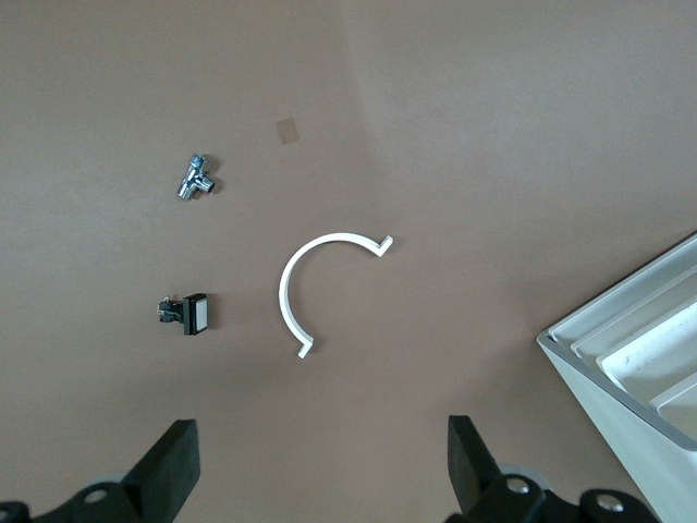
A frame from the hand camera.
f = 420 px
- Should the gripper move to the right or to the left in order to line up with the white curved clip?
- right
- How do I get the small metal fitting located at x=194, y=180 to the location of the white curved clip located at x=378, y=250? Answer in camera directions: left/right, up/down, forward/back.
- right: 233 mm, down: 88 mm and forward: 9 mm
